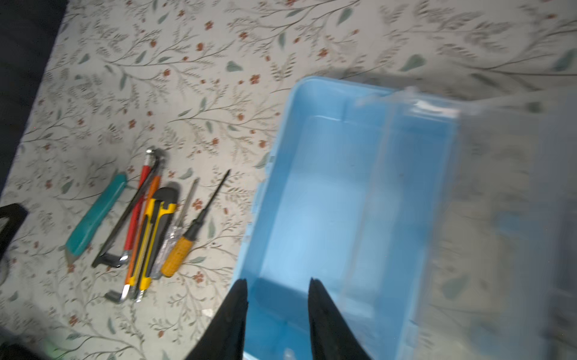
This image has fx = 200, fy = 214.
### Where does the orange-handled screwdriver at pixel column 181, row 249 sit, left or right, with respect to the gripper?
left

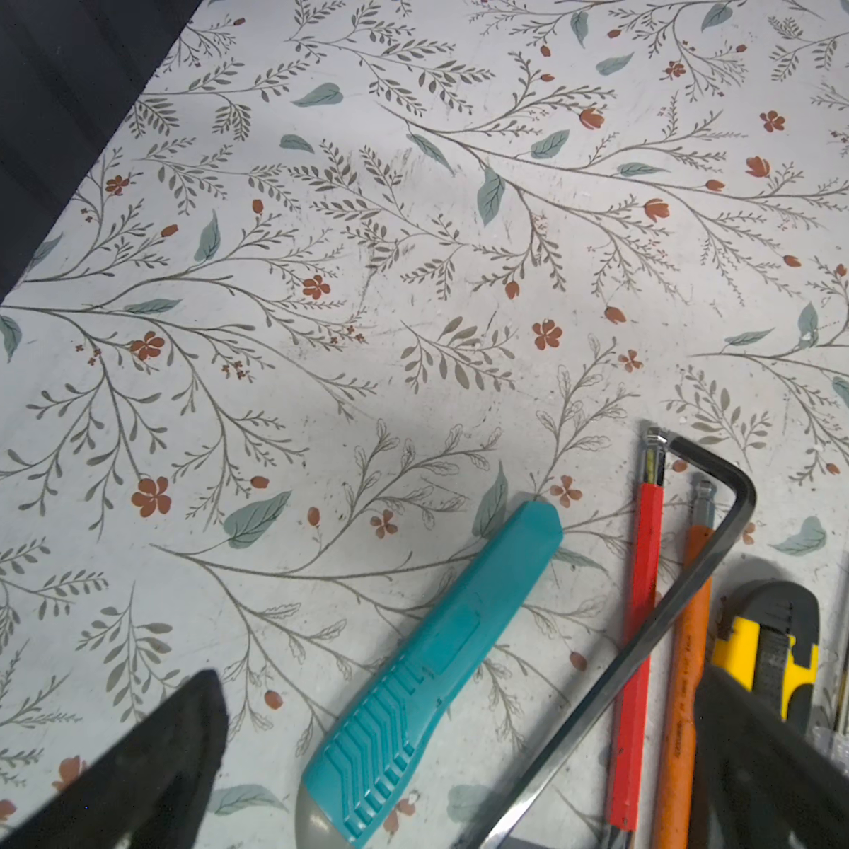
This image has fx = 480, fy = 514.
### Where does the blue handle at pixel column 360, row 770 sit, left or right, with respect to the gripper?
left

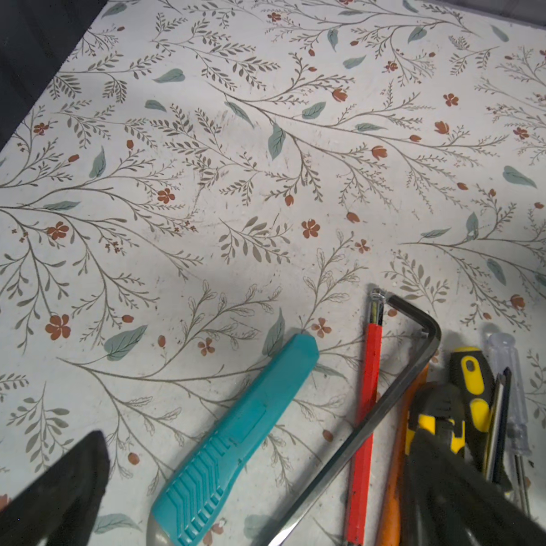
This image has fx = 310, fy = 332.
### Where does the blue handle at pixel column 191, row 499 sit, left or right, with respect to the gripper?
left

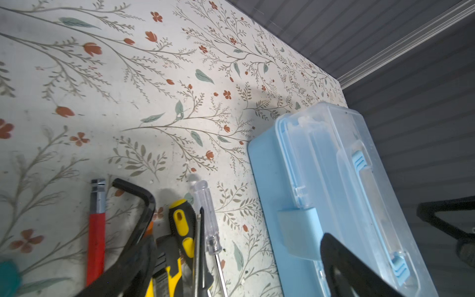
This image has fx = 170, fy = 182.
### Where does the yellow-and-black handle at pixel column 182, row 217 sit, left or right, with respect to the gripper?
left

